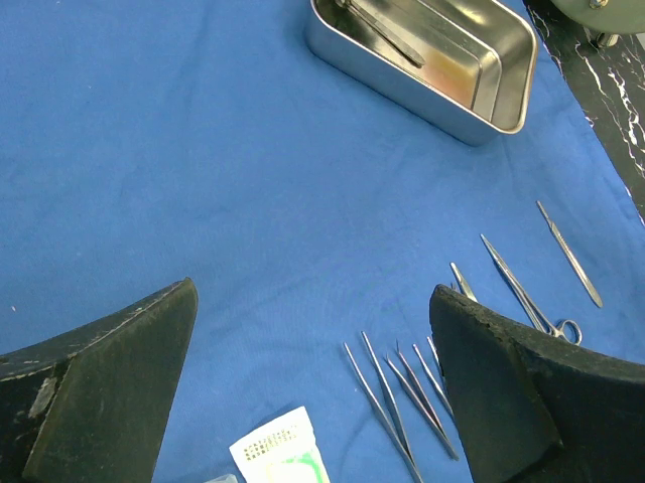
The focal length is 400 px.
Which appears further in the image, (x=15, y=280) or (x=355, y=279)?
(x=355, y=279)

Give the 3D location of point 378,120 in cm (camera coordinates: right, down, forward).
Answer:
(6.1, -12.0, 38.3)

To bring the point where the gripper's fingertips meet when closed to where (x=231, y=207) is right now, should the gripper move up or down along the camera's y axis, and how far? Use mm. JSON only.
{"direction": "up", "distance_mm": 48}

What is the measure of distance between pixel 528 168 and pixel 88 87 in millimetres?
437

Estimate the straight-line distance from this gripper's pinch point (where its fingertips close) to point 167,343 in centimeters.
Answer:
5.3

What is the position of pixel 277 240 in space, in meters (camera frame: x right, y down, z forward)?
(-0.030, -0.002, 0.320)

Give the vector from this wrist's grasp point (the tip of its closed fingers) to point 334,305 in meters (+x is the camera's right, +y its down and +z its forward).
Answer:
(0.017, 0.031, 0.175)

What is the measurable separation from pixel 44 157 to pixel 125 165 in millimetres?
52

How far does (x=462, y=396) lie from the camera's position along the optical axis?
115mm

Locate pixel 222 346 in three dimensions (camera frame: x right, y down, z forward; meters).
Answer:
(-0.068, 0.075, 0.287)

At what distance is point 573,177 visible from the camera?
0.464 m

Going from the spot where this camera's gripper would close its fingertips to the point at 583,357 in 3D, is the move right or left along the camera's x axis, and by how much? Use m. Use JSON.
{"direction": "right", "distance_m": 0.057}

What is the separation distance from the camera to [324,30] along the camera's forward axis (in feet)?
1.114

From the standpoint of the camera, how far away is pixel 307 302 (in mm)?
317

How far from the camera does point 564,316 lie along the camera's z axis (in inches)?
16.25

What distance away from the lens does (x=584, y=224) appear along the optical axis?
0.454 m

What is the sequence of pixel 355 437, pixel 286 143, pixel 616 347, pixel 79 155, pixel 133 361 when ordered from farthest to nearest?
pixel 616 347
pixel 286 143
pixel 355 437
pixel 79 155
pixel 133 361

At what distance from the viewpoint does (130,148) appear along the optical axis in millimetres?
296

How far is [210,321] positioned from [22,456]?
225 millimetres

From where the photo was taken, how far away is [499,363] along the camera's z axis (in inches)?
3.61

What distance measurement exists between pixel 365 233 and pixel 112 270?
0.202 m

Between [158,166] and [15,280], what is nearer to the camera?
[15,280]

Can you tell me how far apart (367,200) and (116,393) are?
293mm

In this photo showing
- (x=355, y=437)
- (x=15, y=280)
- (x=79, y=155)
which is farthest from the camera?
(x=355, y=437)

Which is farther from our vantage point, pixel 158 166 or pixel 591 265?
pixel 591 265

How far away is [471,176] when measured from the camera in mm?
409

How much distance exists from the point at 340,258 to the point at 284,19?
0.764 feet
